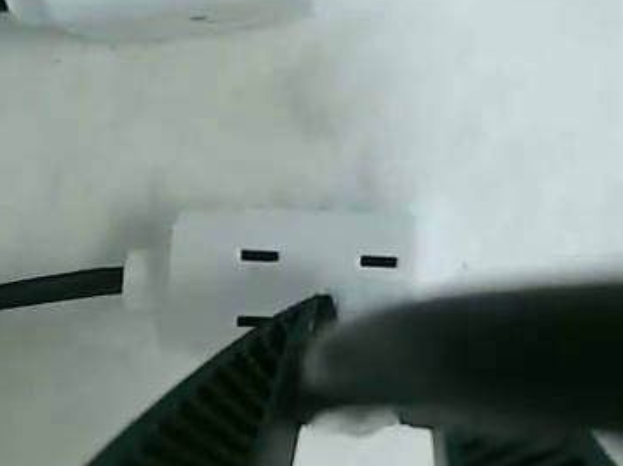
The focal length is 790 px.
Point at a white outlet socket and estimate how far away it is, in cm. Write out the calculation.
Pixel: (286, 273)
Edges: (124, 281), (411, 281)
Size in the image = 411 - 124 = 287 px
True size: about 5.7 cm
Distance from the camera = focal length * true size / size in the image = 790 * 5.7 / 287 = 15.7 cm
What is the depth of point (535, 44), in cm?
16.9
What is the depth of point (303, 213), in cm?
15.5
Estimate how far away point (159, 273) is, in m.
0.157
